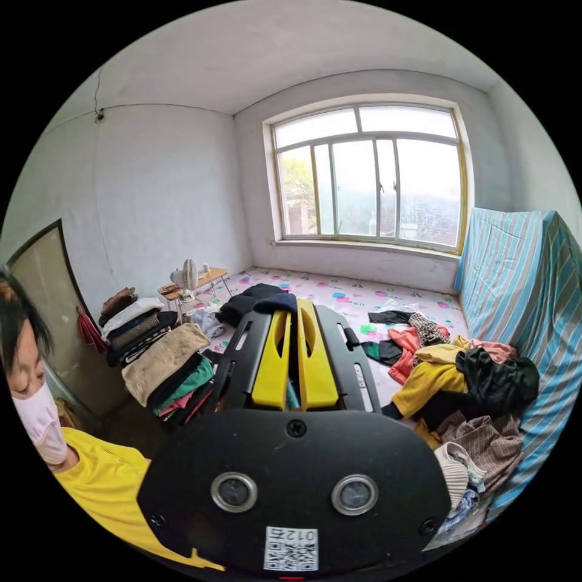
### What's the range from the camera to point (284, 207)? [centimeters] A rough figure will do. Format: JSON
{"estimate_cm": 236}

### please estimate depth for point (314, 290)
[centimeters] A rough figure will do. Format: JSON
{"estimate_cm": 197}

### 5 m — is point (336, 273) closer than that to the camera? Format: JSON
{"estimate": true}

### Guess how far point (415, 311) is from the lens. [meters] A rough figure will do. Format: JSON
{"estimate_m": 1.32}

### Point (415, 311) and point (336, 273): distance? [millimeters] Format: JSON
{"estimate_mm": 1180}

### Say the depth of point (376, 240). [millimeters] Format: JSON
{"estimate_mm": 1965}

